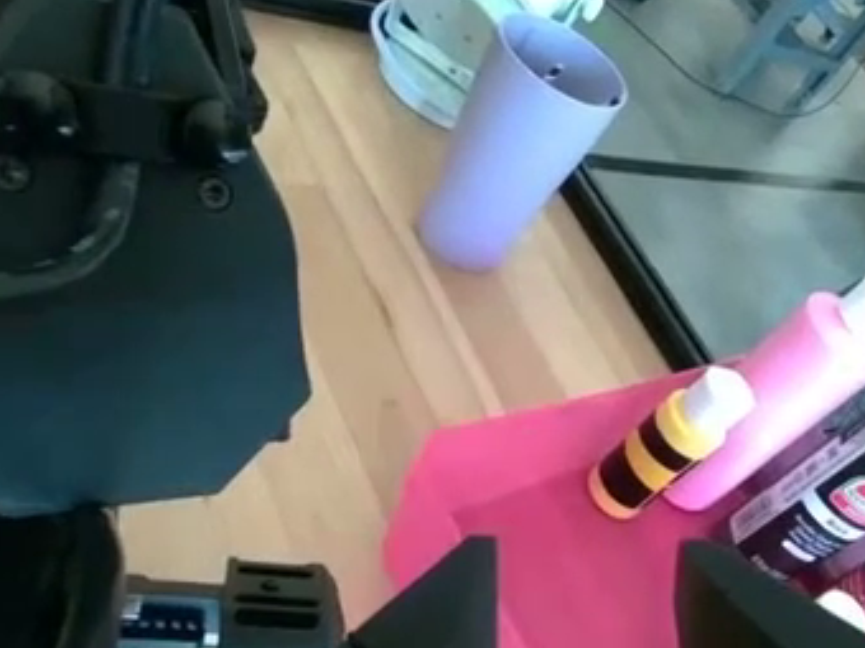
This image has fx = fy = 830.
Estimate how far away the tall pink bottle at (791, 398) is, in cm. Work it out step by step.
Actual size ≈ 4.7 cm
Edge pixels: (753, 350), (813, 426)
Size in the image = sqrt((813 - 753)^2 + (426 - 350)^2) = 97 px
Depth = focal length * actual size / size in the image = 830 * 4.7 / 97 = 40.2 cm
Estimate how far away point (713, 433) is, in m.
0.39
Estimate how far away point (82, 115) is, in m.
0.11
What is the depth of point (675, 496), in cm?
46.2
